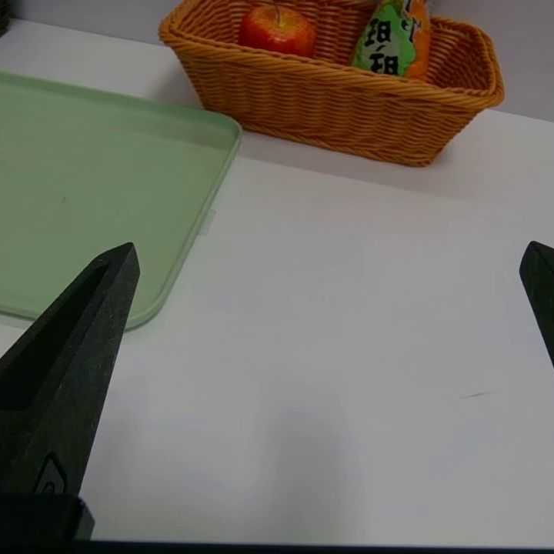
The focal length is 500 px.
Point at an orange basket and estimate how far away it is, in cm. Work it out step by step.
Pixel: (309, 101)
Endpoints: (161, 37), (492, 106)
Size in the image = sqrt((492 - 161)**2 + (106 - 37)**2) = 338 px
Physical size ~ 26.9 cm
Distance from the camera = focal length * physical size / size in the image = 500 * 26.9 / 338 = 39.8 cm
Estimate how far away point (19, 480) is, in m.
0.07
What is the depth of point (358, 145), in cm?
46.3
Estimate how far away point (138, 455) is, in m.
0.24
